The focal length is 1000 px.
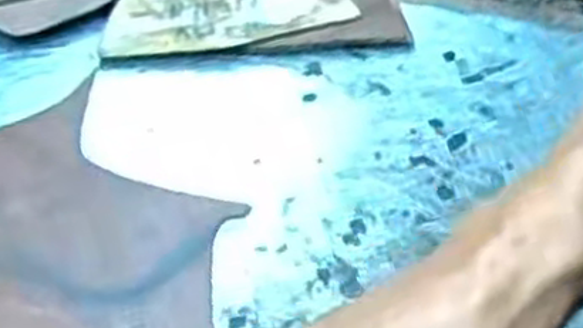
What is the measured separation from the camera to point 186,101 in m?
0.55

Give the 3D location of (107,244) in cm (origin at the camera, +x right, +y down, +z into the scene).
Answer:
(-8.9, 3.9, 47.9)

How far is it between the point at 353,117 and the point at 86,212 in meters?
0.15

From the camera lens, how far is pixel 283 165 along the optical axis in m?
0.52

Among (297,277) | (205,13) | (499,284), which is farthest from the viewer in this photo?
(205,13)

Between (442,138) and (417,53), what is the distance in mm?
65

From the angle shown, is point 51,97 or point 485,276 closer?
point 485,276

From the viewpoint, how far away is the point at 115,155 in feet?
1.68

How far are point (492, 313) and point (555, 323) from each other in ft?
0.07

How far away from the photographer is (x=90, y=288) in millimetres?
463

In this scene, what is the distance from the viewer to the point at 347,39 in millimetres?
563

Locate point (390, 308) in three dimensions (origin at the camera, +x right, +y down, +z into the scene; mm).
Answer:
(32, 47, 329)

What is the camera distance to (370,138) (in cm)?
52.6

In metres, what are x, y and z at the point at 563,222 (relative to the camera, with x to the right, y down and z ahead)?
(0.086, 0.018, 0.322)

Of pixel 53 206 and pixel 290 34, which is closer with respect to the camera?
pixel 53 206

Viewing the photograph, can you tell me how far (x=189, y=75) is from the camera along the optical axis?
559 mm

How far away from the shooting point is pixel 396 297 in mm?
332

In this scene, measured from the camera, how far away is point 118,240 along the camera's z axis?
48.0 cm

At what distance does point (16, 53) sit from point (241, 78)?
0.13m

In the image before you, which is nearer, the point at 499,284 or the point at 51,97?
the point at 499,284

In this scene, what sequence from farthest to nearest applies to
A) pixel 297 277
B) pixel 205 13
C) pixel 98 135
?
1. pixel 205 13
2. pixel 98 135
3. pixel 297 277

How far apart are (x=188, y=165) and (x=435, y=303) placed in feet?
0.71
